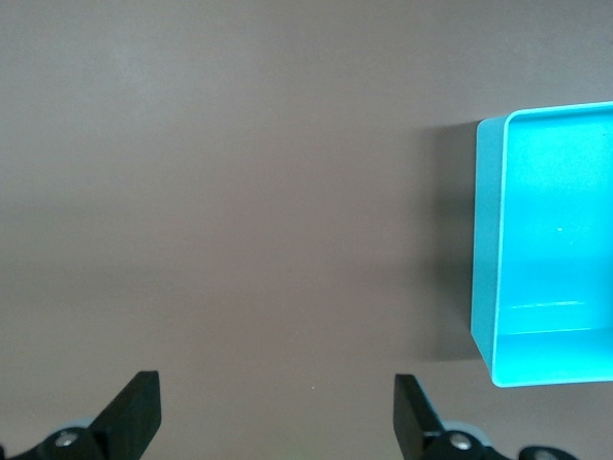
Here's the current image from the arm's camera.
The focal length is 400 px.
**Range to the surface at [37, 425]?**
63.6 centimeters

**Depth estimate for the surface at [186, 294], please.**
56.5 centimeters

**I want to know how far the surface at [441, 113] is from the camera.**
49.1 centimeters

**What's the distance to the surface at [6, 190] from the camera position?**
53.5 centimeters

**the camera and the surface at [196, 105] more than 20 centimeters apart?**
yes

